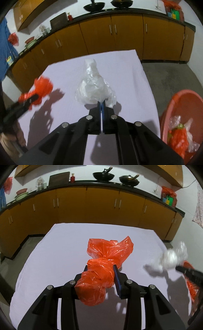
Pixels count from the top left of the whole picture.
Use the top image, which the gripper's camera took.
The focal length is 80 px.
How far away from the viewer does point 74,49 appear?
0.985m

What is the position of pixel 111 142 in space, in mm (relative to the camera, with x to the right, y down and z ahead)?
(22, 122, 124)

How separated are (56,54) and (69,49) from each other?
0.932 feet

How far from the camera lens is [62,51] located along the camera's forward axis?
1.002 meters

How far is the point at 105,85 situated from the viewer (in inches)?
4.87

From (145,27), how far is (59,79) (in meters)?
1.014

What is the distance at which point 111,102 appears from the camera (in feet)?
0.420

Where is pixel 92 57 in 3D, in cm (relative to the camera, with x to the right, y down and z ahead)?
(-4.2, -13.4, 38.8)

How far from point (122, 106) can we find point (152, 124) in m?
0.085

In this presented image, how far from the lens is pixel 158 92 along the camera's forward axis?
0.680 m

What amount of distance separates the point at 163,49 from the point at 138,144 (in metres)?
1.252

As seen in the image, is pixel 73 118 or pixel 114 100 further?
pixel 73 118

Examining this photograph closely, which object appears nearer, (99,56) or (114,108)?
(114,108)

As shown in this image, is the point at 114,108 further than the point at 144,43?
No

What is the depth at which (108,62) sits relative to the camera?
319 millimetres

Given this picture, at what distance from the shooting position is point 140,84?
0.196 metres

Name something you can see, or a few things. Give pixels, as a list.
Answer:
- pink basin (177, 99)
- clear bag (94, 89)

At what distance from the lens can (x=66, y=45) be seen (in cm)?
93.3
